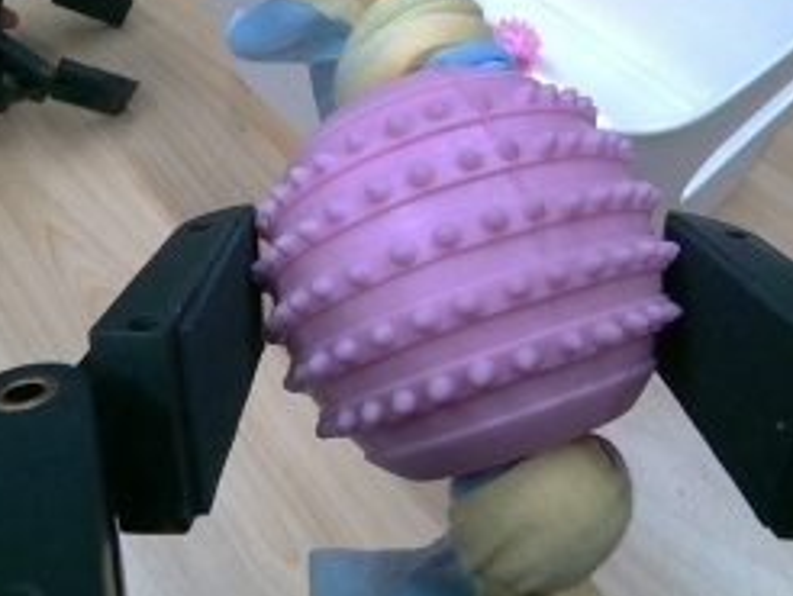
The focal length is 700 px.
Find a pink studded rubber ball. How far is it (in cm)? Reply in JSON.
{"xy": [465, 259], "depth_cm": 7.8}
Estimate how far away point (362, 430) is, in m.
0.082
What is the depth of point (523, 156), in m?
0.082
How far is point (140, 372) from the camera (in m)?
0.069
